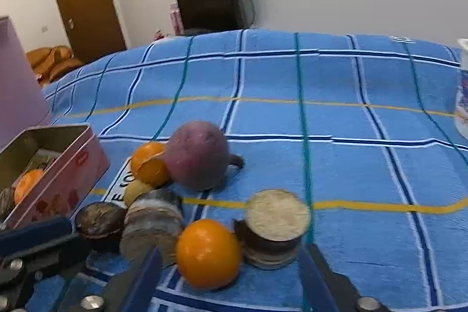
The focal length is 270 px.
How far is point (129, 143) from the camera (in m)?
0.283
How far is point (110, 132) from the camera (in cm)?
30.8
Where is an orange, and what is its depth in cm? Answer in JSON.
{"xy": [208, 252], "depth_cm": 13.4}
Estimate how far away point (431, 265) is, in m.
0.123
